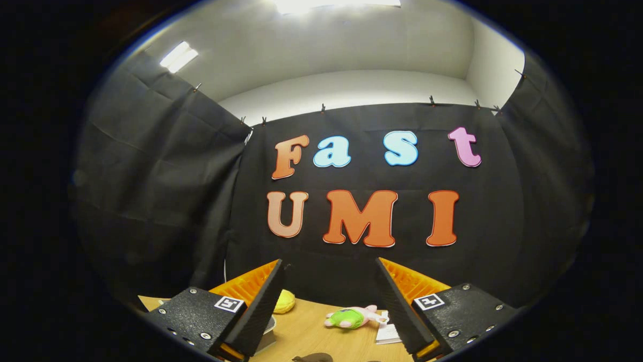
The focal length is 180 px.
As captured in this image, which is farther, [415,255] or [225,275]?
[225,275]

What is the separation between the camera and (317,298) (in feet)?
2.37

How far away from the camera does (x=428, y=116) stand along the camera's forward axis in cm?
91.6

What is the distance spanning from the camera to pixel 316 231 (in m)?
0.89

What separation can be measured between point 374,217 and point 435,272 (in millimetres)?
450

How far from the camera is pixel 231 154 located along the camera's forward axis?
1243 millimetres

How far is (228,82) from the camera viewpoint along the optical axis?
209.4 centimetres

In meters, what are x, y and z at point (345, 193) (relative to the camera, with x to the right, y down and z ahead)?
(0.125, 0.072, 0.907)

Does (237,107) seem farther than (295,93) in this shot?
Yes

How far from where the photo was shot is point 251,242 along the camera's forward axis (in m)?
0.99

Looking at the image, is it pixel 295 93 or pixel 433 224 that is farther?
pixel 295 93

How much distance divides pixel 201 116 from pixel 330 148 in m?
0.98

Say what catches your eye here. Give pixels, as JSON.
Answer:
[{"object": "black cloth", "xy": [159, 175]}, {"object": "wooden table", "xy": [304, 331]}, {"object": "shoes", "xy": [315, 360]}]

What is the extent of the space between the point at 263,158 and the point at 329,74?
1.86 m

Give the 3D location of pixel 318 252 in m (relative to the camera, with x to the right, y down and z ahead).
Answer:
(-0.017, 0.416, 0.834)

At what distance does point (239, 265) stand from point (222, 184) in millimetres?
646

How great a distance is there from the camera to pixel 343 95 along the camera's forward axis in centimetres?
182.4

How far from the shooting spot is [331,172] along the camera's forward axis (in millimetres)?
992
